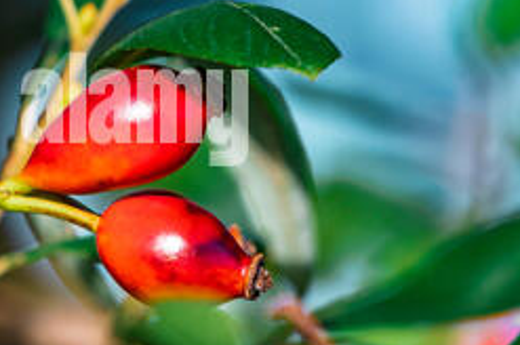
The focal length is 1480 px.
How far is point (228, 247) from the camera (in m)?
0.129
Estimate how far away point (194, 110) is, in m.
0.130
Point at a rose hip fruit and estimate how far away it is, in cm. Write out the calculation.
Location: (118, 133)
Edges: (17, 179), (201, 95)
Size in the image = √((201 - 17)² + (179 - 95)²) = 202 px
Physical size ≈ 1.8 cm
Depth = focal length · physical size / size in the image = 1480 · 1.8 / 202 = 13.2 cm
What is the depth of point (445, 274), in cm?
17.3
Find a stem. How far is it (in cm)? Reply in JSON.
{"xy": [3, 270], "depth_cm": 16.9}
